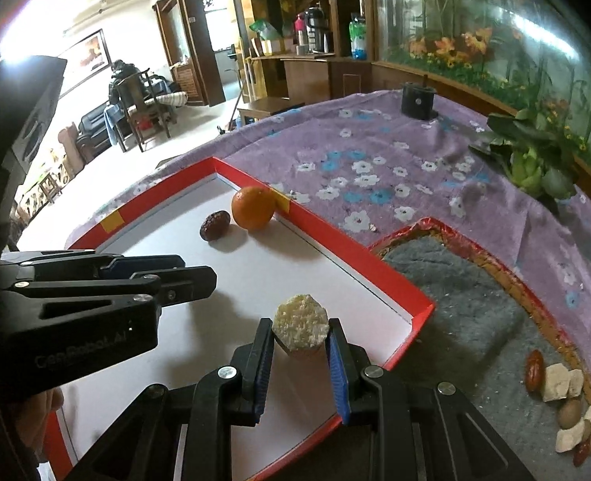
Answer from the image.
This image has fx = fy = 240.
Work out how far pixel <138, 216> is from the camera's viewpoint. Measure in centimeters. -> 22 centimeters
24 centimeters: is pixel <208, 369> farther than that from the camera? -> nope
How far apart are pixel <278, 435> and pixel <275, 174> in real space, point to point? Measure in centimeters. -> 24 centimeters
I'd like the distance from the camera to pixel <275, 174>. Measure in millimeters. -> 259 millimeters
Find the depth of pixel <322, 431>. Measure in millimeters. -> 75 millimeters
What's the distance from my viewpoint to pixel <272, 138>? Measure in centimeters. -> 32 centimeters
